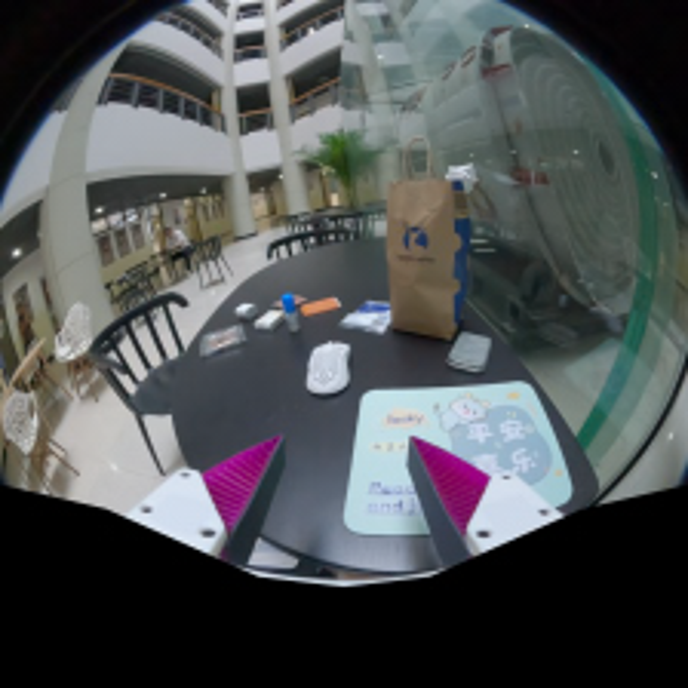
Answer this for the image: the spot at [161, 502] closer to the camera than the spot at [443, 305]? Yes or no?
Yes.

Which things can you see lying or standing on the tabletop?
There is a bag, a white computer mouse, a light green mat with a cartoon, a small bottle with a blue cap, a grey rounded rectangular object, and a few small packets and other items.

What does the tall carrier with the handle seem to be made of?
Brown paper

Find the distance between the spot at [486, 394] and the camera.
I'd say 34.0 cm.

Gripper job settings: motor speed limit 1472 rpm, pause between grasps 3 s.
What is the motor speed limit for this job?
The motor speed limit is 1472 rpm.

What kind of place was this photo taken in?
It looks like the indoor atrium of a multi-storey building, with balconies above and tables and chairs below.

